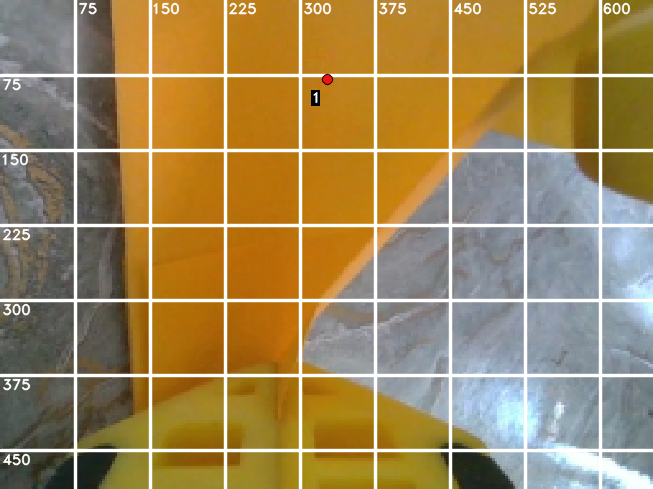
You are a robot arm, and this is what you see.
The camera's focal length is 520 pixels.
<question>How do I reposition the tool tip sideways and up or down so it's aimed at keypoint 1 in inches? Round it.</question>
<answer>Right by 0 in; up by 2 in.</answer>
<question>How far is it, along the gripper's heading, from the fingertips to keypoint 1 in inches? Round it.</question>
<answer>Approx. 1 in.</answer>
